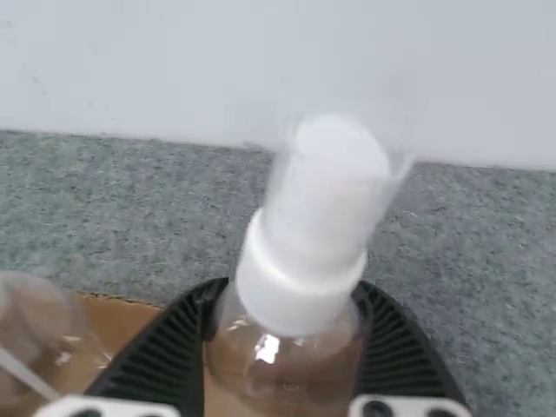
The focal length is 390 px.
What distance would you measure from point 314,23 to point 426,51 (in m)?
0.07

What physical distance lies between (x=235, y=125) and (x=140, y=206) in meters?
0.09

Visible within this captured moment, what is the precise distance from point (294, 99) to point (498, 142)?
15.9cm

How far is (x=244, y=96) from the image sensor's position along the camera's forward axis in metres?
0.26

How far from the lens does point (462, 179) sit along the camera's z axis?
0.31 m

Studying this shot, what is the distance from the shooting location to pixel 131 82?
0.830 ft

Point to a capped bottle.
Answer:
(280,356)

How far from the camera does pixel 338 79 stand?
10.00 inches

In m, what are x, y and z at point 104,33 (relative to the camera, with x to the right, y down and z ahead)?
(-0.107, -0.104, 0.232)

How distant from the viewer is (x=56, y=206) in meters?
0.27

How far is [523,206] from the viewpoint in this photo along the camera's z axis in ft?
1.00

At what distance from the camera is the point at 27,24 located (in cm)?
22.7

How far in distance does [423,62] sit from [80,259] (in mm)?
248

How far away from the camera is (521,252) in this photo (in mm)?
283

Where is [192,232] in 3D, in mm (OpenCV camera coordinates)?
(-63, 15, 262)
